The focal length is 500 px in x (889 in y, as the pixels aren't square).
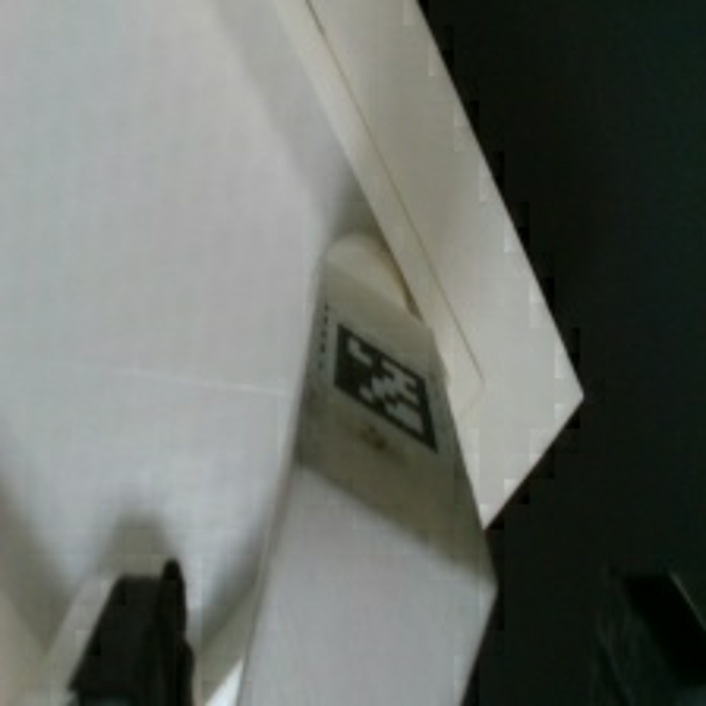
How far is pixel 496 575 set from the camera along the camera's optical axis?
0.588 ft

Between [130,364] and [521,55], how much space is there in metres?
0.136

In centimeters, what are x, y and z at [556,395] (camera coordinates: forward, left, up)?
(14.1, -5.6, -0.8)

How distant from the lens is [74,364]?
0.538 feet

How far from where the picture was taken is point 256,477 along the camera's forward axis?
0.561 ft

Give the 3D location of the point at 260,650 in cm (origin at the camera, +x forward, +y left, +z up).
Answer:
(7.1, 1.4, -2.4)

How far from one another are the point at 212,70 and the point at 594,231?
12.3 centimetres

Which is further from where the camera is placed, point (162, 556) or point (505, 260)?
point (162, 556)

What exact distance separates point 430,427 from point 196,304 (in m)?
0.096

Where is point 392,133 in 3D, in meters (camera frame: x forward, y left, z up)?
(0.128, -0.009, 0.031)

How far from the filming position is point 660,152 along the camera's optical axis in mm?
158

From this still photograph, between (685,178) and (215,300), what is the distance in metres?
0.152

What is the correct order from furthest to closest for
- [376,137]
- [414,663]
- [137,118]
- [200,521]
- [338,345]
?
[200,521] → [137,118] → [376,137] → [338,345] → [414,663]

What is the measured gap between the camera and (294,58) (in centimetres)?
14.9

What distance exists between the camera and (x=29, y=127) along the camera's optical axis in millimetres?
152

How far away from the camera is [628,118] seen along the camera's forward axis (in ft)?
0.512

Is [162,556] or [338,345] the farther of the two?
[162,556]

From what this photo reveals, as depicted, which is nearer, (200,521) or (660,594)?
(660,594)

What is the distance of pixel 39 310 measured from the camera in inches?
6.34

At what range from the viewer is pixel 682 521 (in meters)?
0.178

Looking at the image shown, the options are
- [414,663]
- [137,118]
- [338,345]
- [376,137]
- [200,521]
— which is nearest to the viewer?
[414,663]

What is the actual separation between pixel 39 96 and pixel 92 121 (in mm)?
16

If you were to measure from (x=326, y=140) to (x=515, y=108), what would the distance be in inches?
2.32
